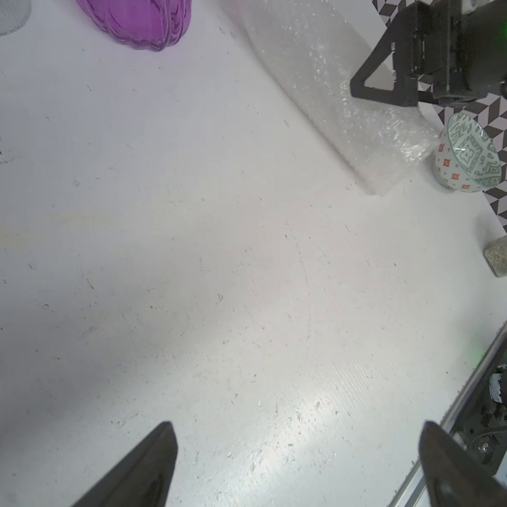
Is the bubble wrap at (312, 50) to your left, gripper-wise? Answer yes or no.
no
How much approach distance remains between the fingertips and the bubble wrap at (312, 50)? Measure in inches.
about 13.4 inches
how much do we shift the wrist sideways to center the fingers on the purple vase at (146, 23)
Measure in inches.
4.9 inches to the left
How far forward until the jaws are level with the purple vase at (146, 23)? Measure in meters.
about 0.294 meters
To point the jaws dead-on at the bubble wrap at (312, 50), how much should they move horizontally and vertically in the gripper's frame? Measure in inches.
2.0 inches to the right, 5.7 inches up
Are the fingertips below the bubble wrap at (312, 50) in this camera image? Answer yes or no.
yes
